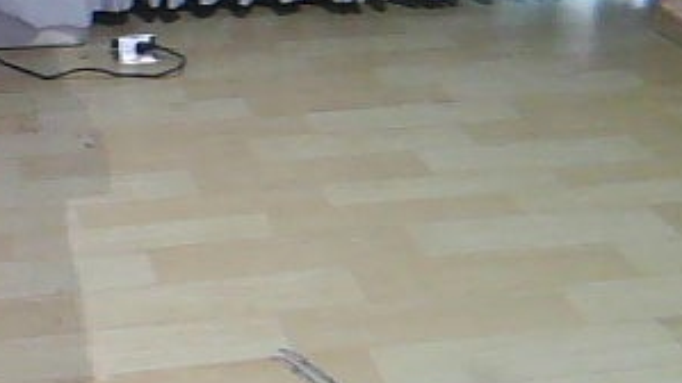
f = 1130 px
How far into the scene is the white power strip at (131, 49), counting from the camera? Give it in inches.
104.6
